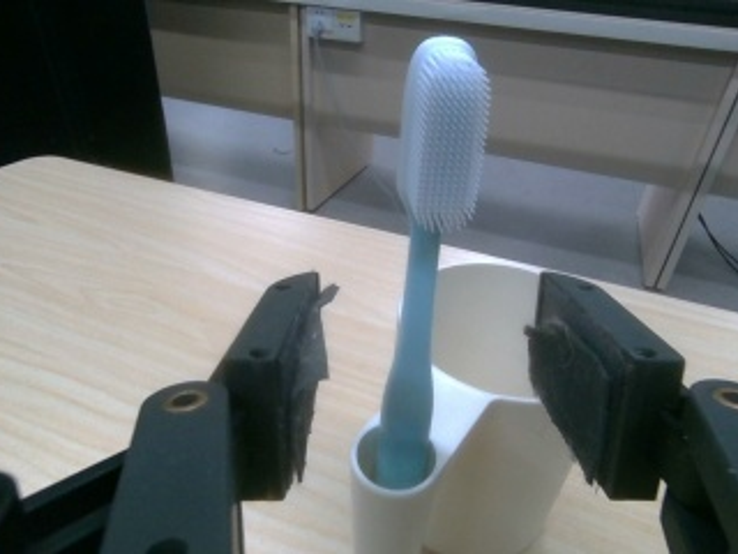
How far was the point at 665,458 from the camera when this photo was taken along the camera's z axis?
0.226 feet

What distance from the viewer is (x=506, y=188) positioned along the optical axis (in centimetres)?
201.1

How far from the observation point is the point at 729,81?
1.11 meters

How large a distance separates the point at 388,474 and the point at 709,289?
1.64 meters

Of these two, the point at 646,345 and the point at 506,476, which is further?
the point at 506,476

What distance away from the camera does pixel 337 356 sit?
0.955ft

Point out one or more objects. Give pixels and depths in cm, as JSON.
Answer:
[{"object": "white ceramic cup", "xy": [494, 451], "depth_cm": 14.8}, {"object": "light blue plastic toothbrush", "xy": [427, 241], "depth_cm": 9.1}]

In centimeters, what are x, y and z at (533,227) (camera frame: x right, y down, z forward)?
(58.1, -17.5, 175.1)

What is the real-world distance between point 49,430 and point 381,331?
0.590ft

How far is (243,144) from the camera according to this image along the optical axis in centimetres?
228.8

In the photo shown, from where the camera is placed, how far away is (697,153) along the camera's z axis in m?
1.21

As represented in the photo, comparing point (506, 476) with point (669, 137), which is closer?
point (506, 476)

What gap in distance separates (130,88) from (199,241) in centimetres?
97.0

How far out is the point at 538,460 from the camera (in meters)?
0.15

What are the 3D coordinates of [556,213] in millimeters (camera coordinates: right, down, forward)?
(699, -236, 1846)

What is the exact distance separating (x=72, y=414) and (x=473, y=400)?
0.21m

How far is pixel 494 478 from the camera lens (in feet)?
0.52

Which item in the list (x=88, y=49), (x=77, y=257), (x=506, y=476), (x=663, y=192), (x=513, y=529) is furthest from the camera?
(x=663, y=192)
